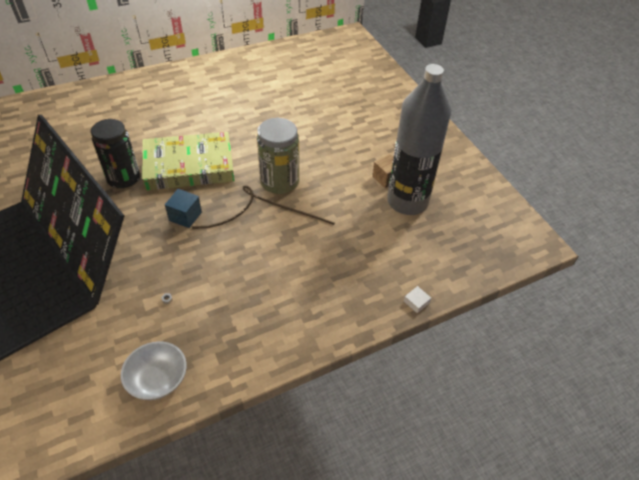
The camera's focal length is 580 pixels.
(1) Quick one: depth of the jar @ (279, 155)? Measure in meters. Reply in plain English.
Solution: Roughly 1.10 metres from the viewpoint.
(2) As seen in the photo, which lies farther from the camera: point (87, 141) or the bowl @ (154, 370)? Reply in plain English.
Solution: It's point (87, 141).
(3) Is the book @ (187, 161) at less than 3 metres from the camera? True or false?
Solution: True.
